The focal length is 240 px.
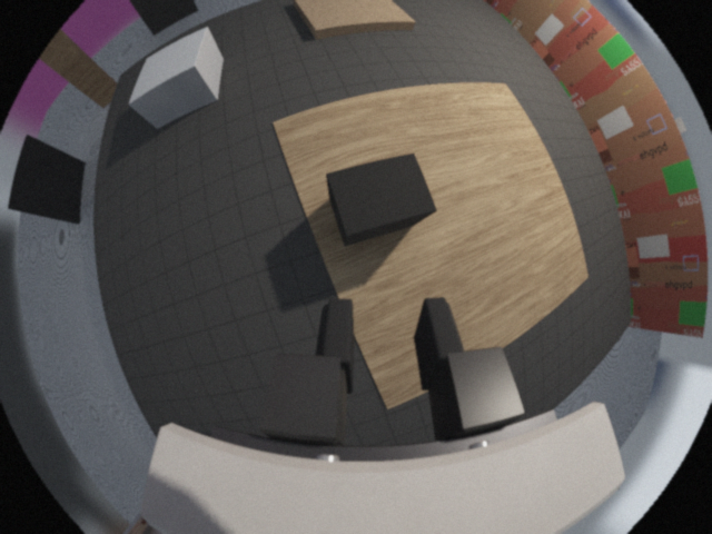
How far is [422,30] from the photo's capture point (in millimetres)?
261

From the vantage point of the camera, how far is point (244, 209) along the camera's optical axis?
0.23 meters

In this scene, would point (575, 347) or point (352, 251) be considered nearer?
point (352, 251)

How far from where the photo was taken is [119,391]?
2.813 feet

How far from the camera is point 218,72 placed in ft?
0.74

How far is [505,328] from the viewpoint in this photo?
249 millimetres

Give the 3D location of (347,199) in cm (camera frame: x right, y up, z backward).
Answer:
(-0.6, 5.1, -17.4)

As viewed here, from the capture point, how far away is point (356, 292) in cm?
23.8

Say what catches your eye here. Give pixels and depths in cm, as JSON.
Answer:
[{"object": "box", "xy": [181, 82], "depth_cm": 17.2}, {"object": "block", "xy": [378, 198], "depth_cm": 17.5}]

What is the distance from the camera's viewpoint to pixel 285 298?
9.24 inches

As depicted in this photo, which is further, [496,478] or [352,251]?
[352,251]

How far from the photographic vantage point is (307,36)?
0.25m

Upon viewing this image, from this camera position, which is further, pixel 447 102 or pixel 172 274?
pixel 447 102

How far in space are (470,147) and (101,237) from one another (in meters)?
0.56

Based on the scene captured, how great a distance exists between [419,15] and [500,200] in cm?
42.3

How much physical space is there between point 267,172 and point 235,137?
0.07 metres

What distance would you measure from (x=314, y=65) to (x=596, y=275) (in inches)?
22.95

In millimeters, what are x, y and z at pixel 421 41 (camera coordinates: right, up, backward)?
(110, 381, -259)
